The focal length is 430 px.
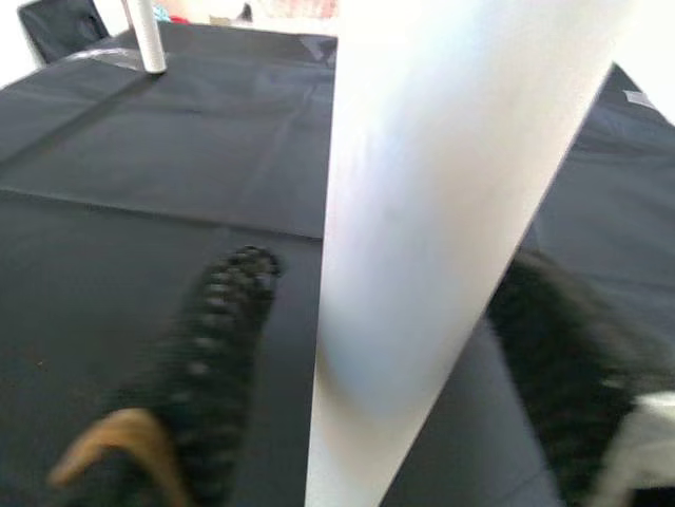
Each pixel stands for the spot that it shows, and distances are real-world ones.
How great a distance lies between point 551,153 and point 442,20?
25 millimetres

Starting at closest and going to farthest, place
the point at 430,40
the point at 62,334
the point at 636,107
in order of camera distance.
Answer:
the point at 430,40 < the point at 62,334 < the point at 636,107

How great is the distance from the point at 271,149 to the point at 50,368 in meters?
0.27

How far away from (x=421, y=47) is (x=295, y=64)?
0.60 metres

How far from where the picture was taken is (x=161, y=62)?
524 mm

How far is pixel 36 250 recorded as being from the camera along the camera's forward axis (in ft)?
0.97

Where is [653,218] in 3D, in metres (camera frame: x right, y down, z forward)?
(0.266, -0.025, 0.357)

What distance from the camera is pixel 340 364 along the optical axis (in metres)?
0.09

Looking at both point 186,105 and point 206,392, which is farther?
point 186,105

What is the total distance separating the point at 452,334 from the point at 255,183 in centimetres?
32.1

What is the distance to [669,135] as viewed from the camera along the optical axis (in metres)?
0.47

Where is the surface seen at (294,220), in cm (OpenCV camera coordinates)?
(-3.3, -2.2, 33.7)

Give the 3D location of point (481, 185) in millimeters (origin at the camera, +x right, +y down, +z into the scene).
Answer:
(20, -9, 60)

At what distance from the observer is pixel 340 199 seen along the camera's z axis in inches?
2.83

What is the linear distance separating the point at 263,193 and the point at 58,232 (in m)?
0.15

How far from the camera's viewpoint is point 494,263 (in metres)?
0.07

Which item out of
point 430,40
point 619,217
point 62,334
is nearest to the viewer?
point 430,40

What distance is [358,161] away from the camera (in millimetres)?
66

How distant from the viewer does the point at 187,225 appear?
32.8 cm

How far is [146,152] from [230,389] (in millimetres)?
395

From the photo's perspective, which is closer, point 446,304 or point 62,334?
point 446,304

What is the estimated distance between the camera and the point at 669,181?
40.2cm

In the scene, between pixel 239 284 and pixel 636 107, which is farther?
pixel 636 107
